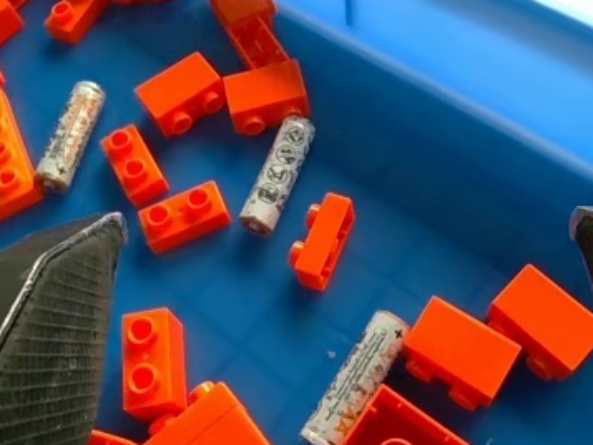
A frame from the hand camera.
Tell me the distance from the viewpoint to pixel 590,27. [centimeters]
18.9cm
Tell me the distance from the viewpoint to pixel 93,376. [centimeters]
8.7cm
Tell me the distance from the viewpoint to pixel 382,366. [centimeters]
19.5cm
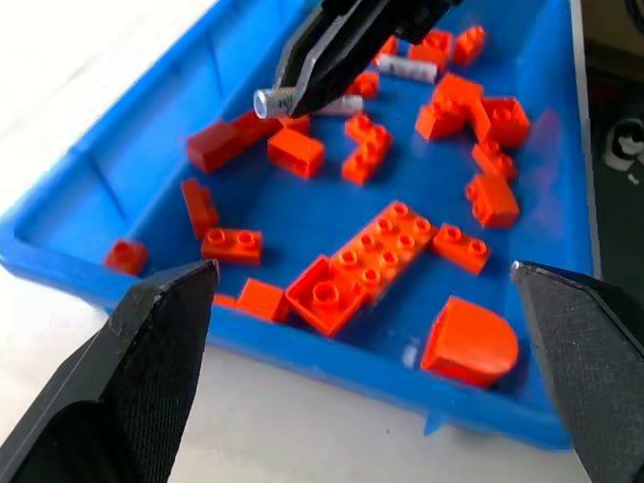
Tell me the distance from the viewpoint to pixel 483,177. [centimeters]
24.0cm
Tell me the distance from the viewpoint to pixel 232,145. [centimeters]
24.9cm
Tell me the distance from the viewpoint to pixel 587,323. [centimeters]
7.1cm
